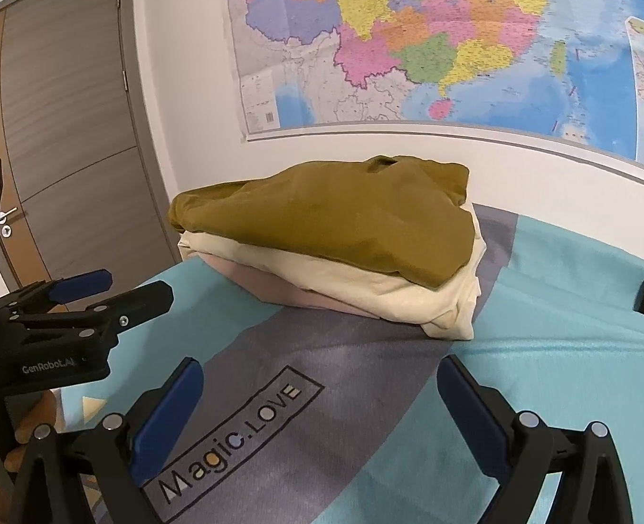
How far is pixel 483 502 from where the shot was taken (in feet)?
0.353

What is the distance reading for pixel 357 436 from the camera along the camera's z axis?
170 millimetres

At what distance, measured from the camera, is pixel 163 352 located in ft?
0.899

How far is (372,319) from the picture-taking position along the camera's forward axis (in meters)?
0.259

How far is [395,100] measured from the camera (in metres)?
0.383

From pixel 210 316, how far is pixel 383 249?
200 millimetres

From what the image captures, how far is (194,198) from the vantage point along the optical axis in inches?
17.57

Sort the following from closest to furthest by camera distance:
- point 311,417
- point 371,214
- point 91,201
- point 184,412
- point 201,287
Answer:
point 184,412 → point 311,417 → point 371,214 → point 201,287 → point 91,201

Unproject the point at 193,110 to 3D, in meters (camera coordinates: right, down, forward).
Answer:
(-0.413, -0.505, 0.799)

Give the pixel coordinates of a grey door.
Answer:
(71, 161)

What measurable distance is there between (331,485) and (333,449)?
2.6cm

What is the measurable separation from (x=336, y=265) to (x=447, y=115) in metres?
0.292

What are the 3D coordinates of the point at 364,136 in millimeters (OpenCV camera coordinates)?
(73, -220, 475)

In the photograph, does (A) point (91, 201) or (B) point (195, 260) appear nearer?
(B) point (195, 260)

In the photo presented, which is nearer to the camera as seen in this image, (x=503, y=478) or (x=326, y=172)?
(x=503, y=478)

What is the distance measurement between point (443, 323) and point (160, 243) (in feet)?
4.503

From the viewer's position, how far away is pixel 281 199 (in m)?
0.280

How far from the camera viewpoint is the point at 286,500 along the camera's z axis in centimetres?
13.3
